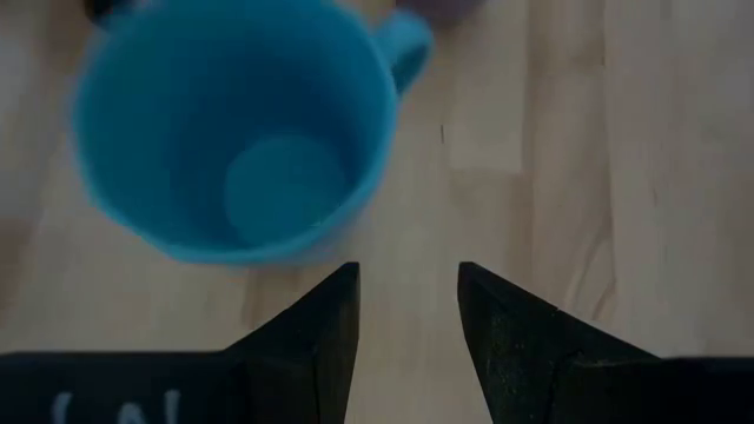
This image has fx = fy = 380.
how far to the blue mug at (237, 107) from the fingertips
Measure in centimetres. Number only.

11.0

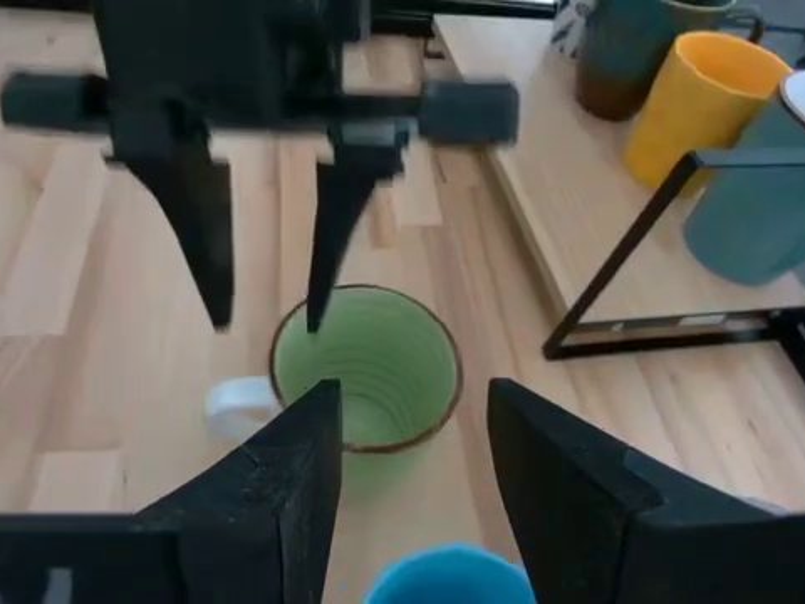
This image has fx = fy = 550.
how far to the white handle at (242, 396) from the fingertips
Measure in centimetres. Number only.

17.1

